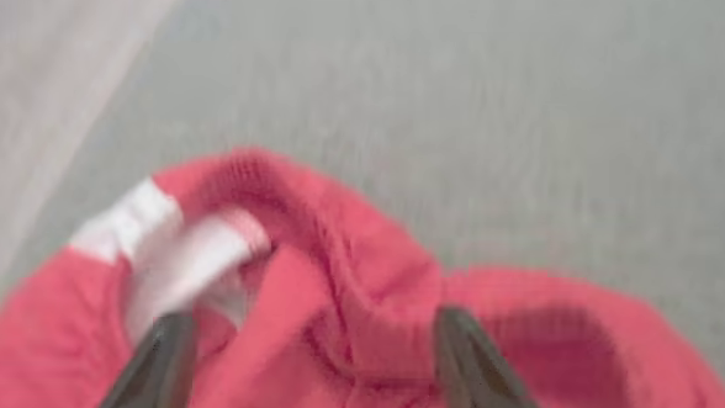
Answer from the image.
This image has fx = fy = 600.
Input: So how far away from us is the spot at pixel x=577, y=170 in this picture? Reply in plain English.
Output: It's 8.6 in away.
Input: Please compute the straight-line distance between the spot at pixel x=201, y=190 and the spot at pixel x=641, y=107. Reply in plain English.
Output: Somewhere around 6.7 in.
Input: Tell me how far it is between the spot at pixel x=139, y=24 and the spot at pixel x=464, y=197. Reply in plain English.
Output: It comes to 29.6 in.
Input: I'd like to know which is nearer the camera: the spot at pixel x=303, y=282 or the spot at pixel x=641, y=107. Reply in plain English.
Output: It looks like the spot at pixel x=303, y=282 is nearer.
